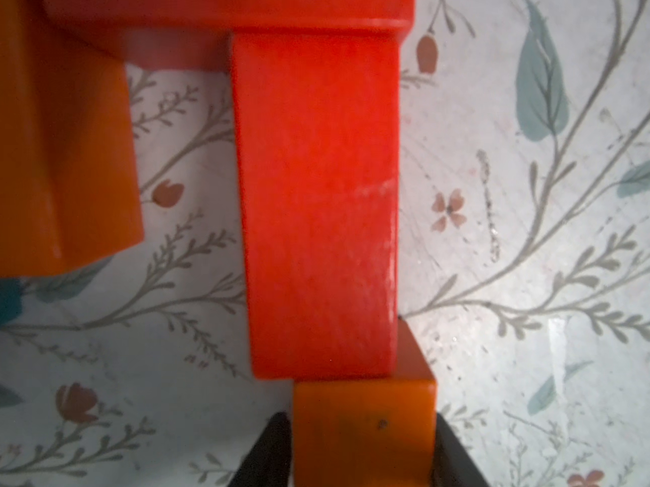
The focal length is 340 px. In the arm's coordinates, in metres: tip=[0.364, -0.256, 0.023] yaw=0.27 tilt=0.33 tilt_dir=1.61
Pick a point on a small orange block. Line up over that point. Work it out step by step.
Small orange block: at (363, 460)
Where the gripper would land: (354, 429)
Gap right in the picture ≈ 0.000 m
Gap up in the picture ≈ 0.010 m, after correcting for the viewing angle (in raw pixels, the point is below the landing spot)
Picture right, in the arm's axes = (cos(yaw), sin(yaw)) = (cos(0.27), sin(0.27)) = (0.964, 0.267)
Picture up, in the arm's axes = (-sin(yaw), cos(yaw)) = (-0.267, 0.964)
Move = gap right × picture right + gap up × picture up = 0.000 × (0.964, 0.267) + 0.010 × (-0.267, 0.964) = (-0.003, 0.010) m
New position = tip + move = (0.364, -0.256) + (-0.003, 0.010) = (0.361, -0.246) m
Length of the move = √((-0.003)² + 0.010²) = 0.010 m
Already lined up (within 0.02 m)? 0.010 < 0.02, so yes
